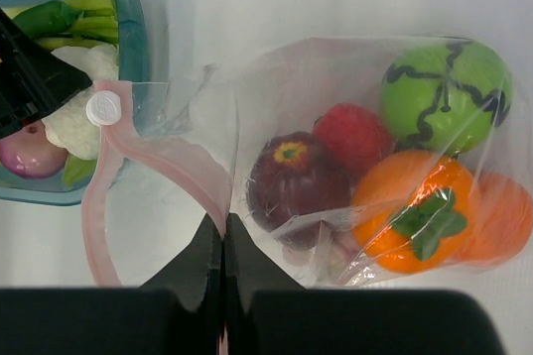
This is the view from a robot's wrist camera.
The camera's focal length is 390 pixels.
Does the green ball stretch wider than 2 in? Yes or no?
Yes

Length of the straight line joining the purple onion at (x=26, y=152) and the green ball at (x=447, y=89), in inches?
15.7

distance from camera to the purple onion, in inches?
16.1

